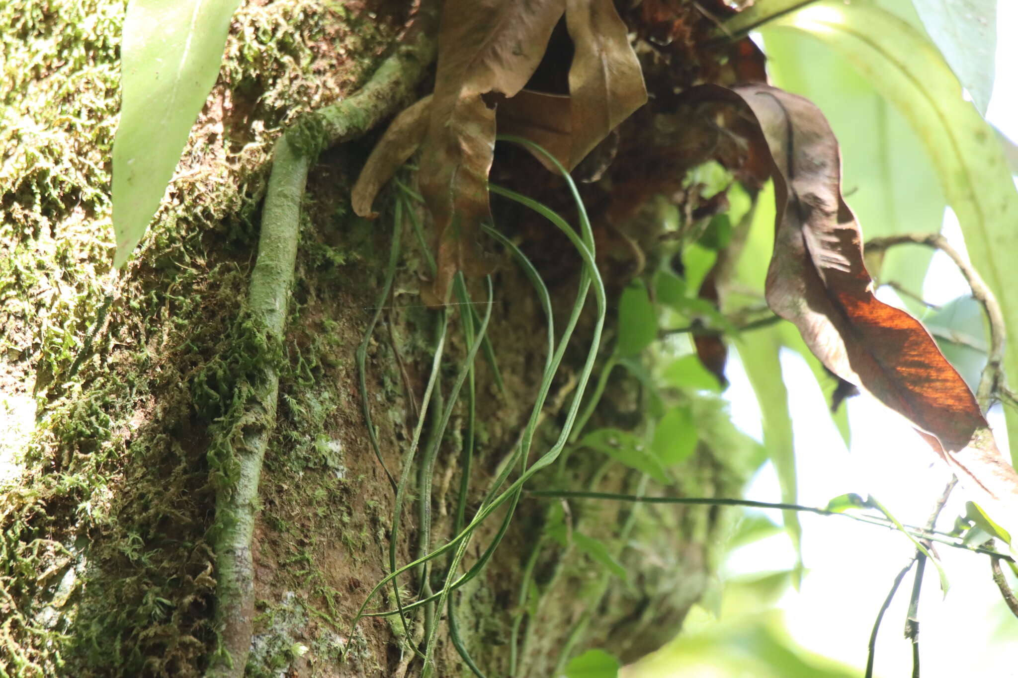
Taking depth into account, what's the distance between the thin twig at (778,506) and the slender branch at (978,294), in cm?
Roughly 14.1 cm.
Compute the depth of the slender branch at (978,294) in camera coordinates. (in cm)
Roughly 44.3 cm.
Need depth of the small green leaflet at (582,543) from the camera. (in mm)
Roughly 472 mm.
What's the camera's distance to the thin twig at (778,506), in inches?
Roughly 15.7 in.
